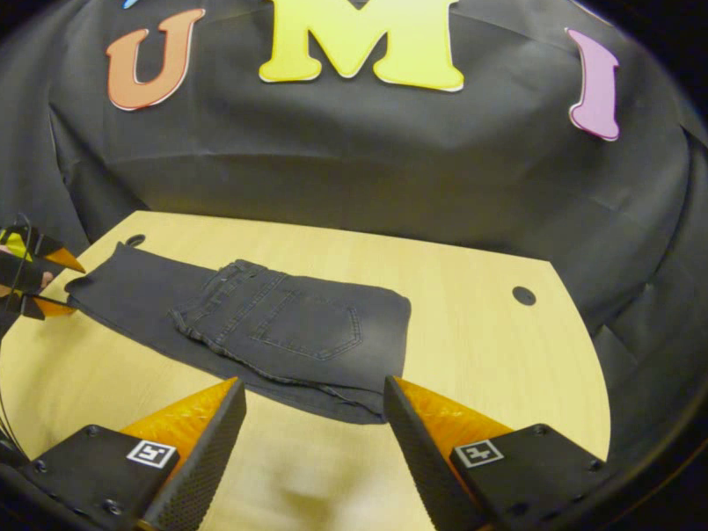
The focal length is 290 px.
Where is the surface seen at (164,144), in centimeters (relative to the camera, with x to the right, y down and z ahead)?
(-43.2, -33.0, 49.3)

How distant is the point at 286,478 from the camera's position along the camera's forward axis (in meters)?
0.212

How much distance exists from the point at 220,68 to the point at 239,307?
52.1cm

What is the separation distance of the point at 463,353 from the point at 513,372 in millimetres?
93

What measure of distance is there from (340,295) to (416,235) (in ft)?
0.932

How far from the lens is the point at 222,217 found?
0.630 meters

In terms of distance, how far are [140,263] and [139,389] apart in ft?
1.065

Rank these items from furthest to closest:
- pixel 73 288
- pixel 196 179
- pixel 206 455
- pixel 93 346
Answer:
1. pixel 196 179
2. pixel 73 288
3. pixel 93 346
4. pixel 206 455

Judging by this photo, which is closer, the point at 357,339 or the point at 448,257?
the point at 357,339

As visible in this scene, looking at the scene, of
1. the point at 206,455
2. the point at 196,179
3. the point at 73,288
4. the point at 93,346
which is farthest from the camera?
the point at 196,179

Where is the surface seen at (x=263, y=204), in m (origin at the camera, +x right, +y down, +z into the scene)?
(-0.198, -0.155, 0.589)

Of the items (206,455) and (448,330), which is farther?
(448,330)

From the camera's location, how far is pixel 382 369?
31.1 cm

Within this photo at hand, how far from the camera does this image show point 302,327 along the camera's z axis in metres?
0.334

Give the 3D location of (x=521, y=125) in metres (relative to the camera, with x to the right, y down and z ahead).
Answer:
(0.317, -0.284, 0.384)

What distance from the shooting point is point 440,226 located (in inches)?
22.46

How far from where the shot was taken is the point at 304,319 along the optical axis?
34.5 centimetres

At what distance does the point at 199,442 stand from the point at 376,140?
20.62 inches

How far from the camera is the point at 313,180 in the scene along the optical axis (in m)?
0.536

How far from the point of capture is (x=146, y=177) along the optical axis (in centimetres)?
55.9

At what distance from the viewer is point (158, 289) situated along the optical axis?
40.5 cm

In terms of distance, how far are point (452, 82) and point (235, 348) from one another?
1.863 feet

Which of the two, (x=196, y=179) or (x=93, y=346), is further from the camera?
(x=196, y=179)
